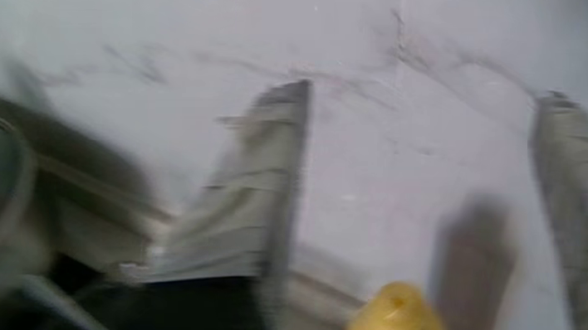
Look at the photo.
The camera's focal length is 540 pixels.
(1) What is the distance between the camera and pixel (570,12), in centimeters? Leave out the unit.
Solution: 20
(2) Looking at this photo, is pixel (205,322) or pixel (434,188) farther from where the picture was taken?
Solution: pixel (434,188)
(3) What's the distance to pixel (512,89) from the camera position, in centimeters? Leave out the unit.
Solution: 24
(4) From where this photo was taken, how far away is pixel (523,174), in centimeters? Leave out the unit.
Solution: 27
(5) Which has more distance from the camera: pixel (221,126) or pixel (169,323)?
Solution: pixel (221,126)
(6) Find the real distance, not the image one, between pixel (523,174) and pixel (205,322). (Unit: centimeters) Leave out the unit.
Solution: 23
